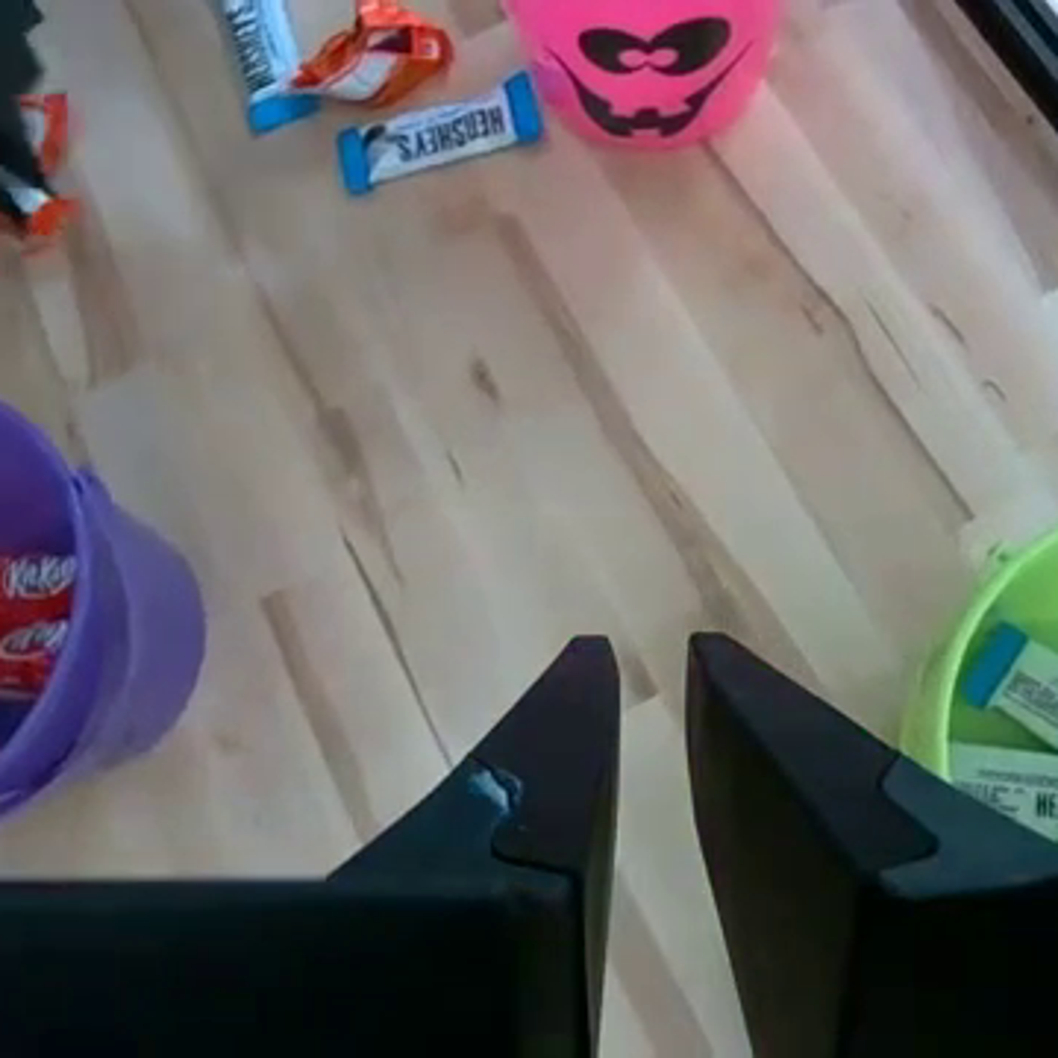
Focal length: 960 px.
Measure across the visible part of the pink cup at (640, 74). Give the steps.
Actual size ≈ 9.9 cm
Endpoints: (533, 74), (762, 74)
Apparent size = 762 − 533 = 229 px
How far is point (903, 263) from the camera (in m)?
0.412
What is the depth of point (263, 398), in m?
0.425
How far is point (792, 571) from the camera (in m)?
0.385
